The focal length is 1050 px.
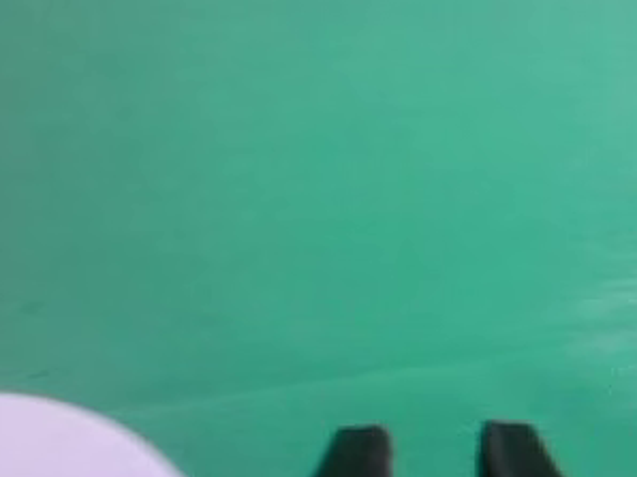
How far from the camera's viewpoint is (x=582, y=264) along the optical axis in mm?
275

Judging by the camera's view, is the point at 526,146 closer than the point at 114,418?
No

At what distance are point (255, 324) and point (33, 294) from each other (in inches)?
2.01

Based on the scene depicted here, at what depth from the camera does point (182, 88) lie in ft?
0.848

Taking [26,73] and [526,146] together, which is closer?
[26,73]

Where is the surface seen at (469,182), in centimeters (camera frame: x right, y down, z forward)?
(3.9, -1.4, 27.0)

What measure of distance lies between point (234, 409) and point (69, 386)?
0.038 m

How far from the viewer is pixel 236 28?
0.262 m

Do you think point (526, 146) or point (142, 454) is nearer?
point (142, 454)

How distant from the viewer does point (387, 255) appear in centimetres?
26.5

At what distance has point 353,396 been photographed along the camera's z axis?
261 millimetres

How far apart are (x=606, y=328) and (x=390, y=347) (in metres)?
0.060

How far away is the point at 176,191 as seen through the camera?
25.7 centimetres

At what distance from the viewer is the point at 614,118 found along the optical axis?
10.98 inches

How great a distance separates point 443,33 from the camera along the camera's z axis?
0.891 feet

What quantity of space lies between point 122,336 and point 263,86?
0.227 feet

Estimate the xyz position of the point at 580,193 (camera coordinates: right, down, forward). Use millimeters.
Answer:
(70, -12, 276)

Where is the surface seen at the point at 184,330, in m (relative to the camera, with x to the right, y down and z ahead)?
(-0.031, 0.022, 0.255)

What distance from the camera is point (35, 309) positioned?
0.818ft

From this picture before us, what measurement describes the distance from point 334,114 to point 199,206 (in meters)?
0.041

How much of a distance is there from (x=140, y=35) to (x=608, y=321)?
140 millimetres
